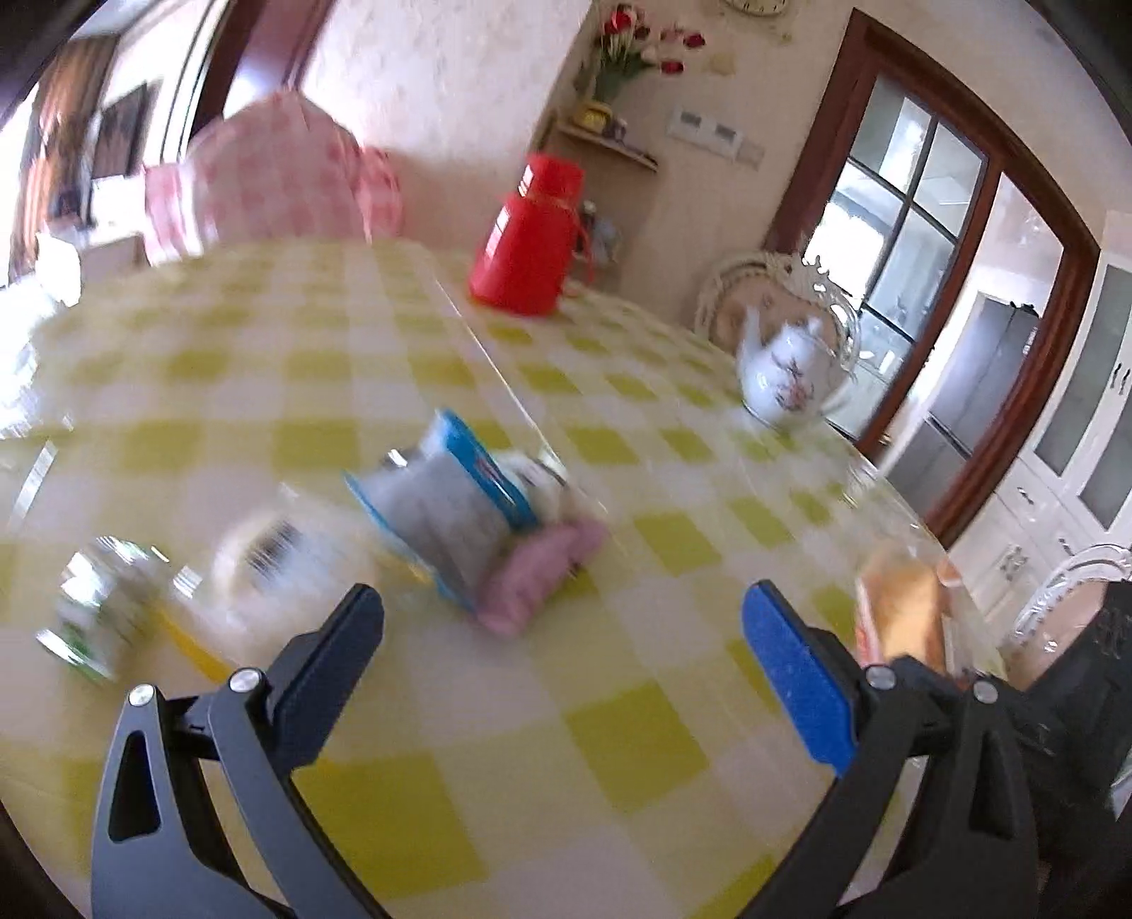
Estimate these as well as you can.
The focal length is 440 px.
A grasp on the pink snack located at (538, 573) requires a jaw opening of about 1.1 inches.
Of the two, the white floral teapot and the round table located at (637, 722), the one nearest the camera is the round table.
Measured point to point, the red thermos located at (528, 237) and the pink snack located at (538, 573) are 19.4 inches apart.
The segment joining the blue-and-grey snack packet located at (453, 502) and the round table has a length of 5.2 inches.
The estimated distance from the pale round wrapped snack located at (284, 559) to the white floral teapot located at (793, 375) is 23.5 inches.
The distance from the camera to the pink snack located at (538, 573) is 8.0 inches.
